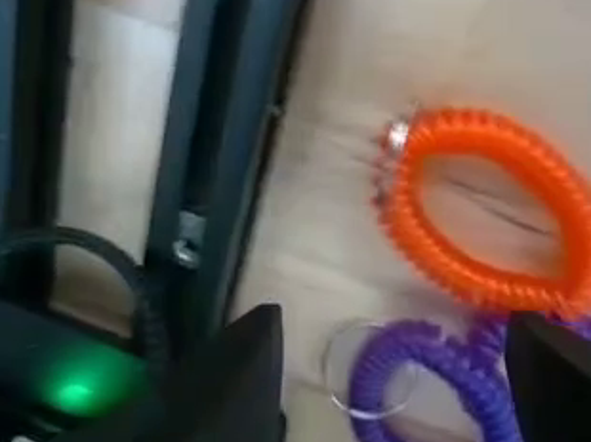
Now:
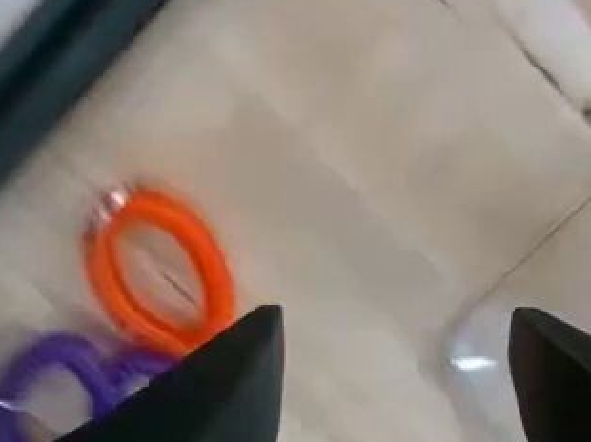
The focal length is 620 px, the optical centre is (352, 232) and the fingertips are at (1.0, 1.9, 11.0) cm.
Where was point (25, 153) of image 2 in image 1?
[270, 125]
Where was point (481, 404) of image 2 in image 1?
out of view
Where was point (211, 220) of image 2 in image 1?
[529, 116]
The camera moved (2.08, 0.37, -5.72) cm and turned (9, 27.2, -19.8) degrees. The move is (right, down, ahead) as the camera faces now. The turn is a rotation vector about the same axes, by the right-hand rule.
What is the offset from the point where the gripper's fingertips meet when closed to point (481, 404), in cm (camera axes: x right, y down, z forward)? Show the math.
Match in image 1: out of view, so can't triangulate
Depth by eye ≈ 22.1 cm
Right of the camera = (x - centre x) × depth / focal length = (481 - 352) × 22.1 / 620 = 4.6 cm
Down from the camera = (y - centre y) × depth / focal length = (404 - 232) × 22.1 / 620 = 6.1 cm
Offset = (right, down, depth) - fingertips = (4.6, 6.1, 22.1) - (1.0, 1.9, 11.0) = (3.6, 4.2, 11.1) cm
Between the fingers? no
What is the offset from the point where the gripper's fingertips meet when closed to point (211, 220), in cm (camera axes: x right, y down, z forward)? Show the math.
Match in image 1: (529, 116)
Lens distortion: small
With the camera's turn undone = (529, 116) rotated by (-9, -27.2, 19.8) degrees = (244, 230)
Parallax in x = 244 - 211 = 33 px
Pixels from centre = 244 - 352 = -108 px
Depth = (focal length × move right - pixels from centre × move ahead) / parallax = (620 × 2.08 - (-108) × (-5.72)) / 33 = (1289.6 - 617.76) / 33 = 671.84 / 33 = 20.4 cm
Right of the camera = (x - centre x) × depth / focal length = (211 - 352) × 20.4 / 620 = -4.6 cm
Down from the camera = (y - centre y) × depth / focal length = (220 - 232) × 20.4 / 620 = -0.4 cm
Offset = (right, down, depth) - fingertips = (-4.6, -0.4, 20.4) - (1.0, 1.9, 11.0) = (-5.6, -2.3, 9.4) cm
Between the fingers? no
